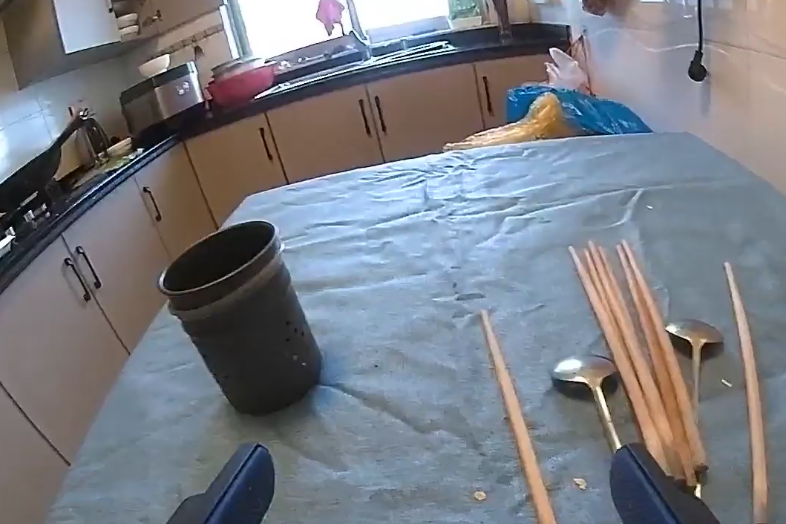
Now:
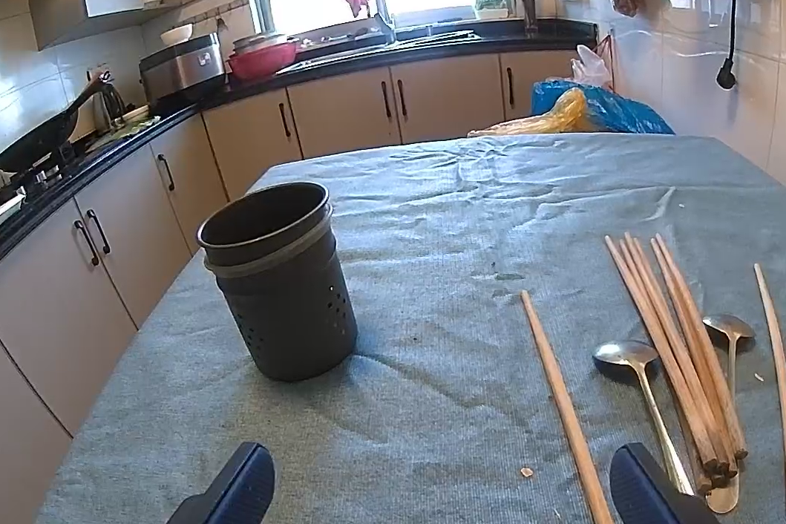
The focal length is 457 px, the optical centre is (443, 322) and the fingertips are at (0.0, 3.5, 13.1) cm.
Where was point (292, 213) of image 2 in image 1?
[244, 254]
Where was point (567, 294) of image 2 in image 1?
[527, 310]
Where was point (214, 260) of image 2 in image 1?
[176, 305]
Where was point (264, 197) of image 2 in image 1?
[220, 239]
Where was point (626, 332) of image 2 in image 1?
[586, 345]
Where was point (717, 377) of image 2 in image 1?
[678, 387]
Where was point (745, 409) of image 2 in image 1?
[709, 418]
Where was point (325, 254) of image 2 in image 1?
[280, 290]
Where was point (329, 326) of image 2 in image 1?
[290, 359]
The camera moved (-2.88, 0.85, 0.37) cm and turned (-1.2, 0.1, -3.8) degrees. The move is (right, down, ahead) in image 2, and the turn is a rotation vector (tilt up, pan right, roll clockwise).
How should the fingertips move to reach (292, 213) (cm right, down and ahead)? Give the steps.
Same point in image 1: (244, 254)
Lens distortion: too large to triangulate
Estimated depth ≈ 27.3 cm
Right of the camera ≈ -9.6 cm
Down from the camera ≈ -6.9 cm
From the fingertips = (right, down, depth) − fingertips = (-9.6, -6.9, 27.3) − (0.0, 3.5, 13.1) = (-9.6, -10.4, 14.2) cm
Would the fingertips close on that exact spot? no
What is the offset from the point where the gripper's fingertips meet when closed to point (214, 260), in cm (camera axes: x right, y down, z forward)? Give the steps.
Same point in image 1: (176, 305)
Lens distortion: too large to triangulate
Estimated depth ≈ 22.3 cm
Right of the camera ≈ -12.3 cm
Down from the camera ≈ -3.4 cm
From the fingertips = (right, down, depth) − fingertips = (-12.3, -3.4, 22.3) − (0.0, 3.5, 13.1) = (-12.3, -6.9, 9.2) cm
Would the fingertips close on that exact spot? no
